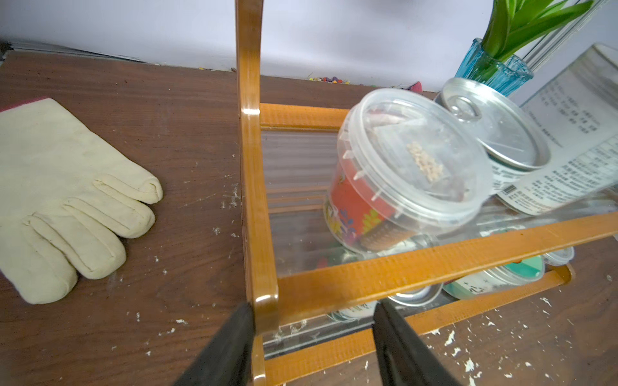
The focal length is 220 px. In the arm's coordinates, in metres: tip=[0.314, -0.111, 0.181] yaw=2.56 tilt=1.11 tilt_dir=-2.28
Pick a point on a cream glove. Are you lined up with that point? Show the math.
Cream glove: pixel (66, 200)
Where the gripper would land if it went straight down: (305, 317)
Offset right in the image: about -0.230 m
Offset up in the image: about 0.113 m
Image right, in the arm's axes = (cos(yaw), sin(yaw)) = (cos(2.56), sin(2.56)) = (-0.836, 0.549)
Image up, in the arm's axes = (-sin(yaw), cos(yaw)) = (-0.549, -0.836)
Move = offset right * image right + offset up * image up = -0.230 * (-0.836, 0.549) + 0.113 * (-0.549, -0.836) = (0.130, -0.221) m
New position = tip + move = (0.314, -0.111) + (0.130, -0.221) = (0.444, -0.332) m
Distance to move = sqrt(0.130^2 + (-0.221)^2) = 0.256 m
Lined up (within 0.02 m)? 0.256 >= 0.02, so no
